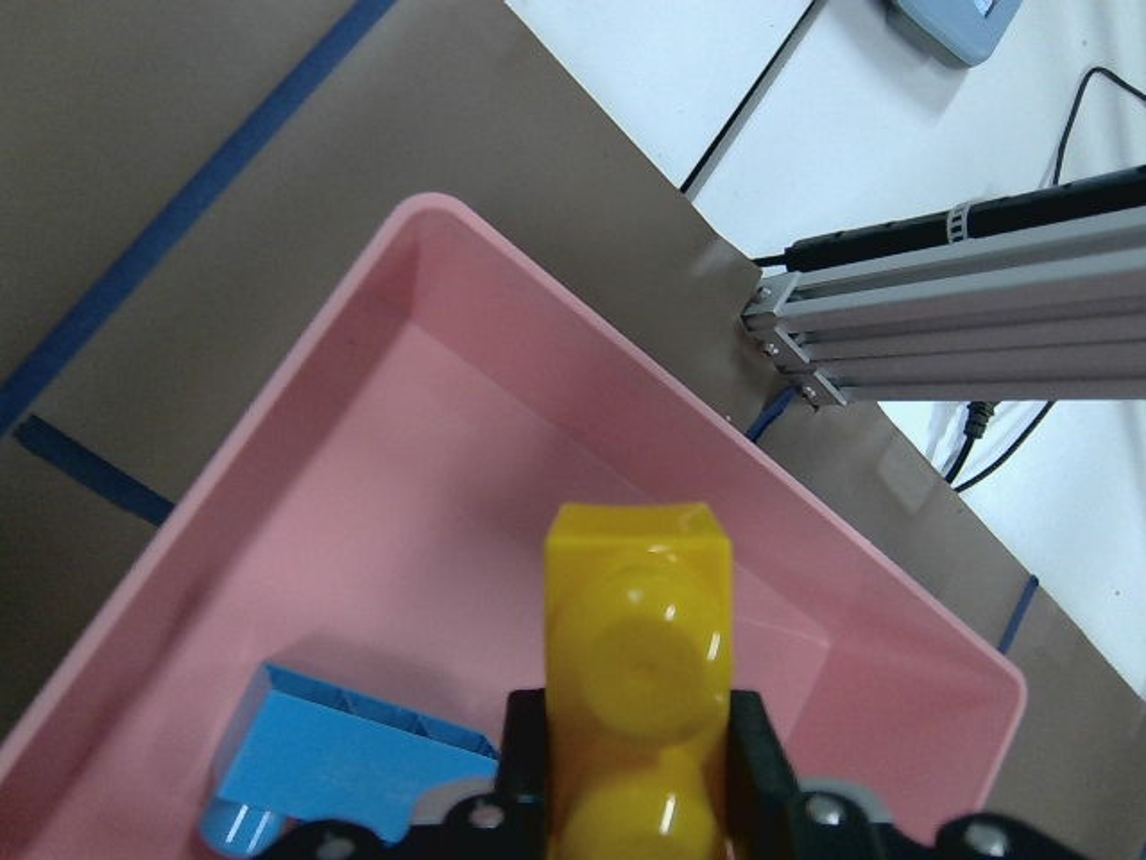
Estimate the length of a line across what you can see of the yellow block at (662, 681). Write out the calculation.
Actual size ≈ 3.0 cm
Edges: (547, 681), (729, 681)
Size in the image = 729 - 547 = 182 px
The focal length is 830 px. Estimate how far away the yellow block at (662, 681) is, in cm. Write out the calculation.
Distance from the camera = focal length · actual size / size in the image = 830 · 3.0 / 182 = 13.7 cm
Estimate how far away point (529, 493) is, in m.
0.35
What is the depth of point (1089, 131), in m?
0.62
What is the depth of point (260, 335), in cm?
29.8
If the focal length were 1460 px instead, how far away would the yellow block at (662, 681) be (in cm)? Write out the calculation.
Distance from the camera = focal length · actual size / size in the image = 1460 · 3.0 / 182 = 24.1 cm
